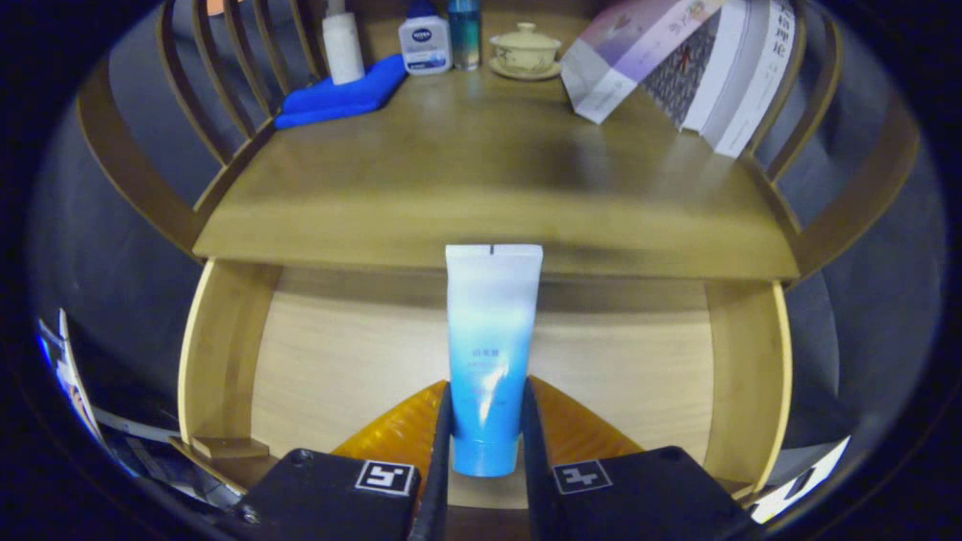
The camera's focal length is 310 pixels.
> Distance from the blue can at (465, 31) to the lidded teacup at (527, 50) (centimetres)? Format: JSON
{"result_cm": 9.4}
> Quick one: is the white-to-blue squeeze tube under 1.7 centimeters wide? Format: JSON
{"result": false}
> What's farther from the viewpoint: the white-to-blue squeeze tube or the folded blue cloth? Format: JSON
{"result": "folded blue cloth"}
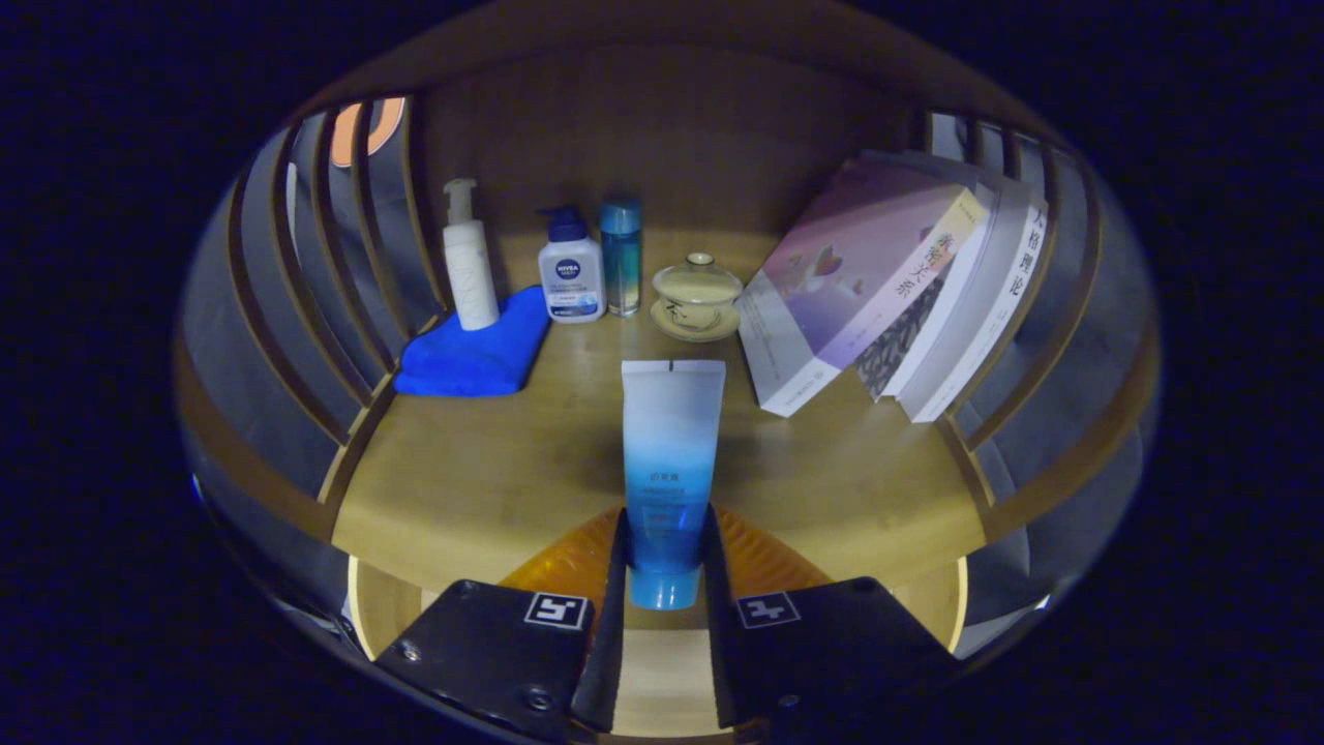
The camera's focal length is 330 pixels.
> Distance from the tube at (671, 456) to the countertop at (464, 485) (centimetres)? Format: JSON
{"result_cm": 16.6}
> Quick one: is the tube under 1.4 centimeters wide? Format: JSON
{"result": false}
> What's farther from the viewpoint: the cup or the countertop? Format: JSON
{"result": "cup"}
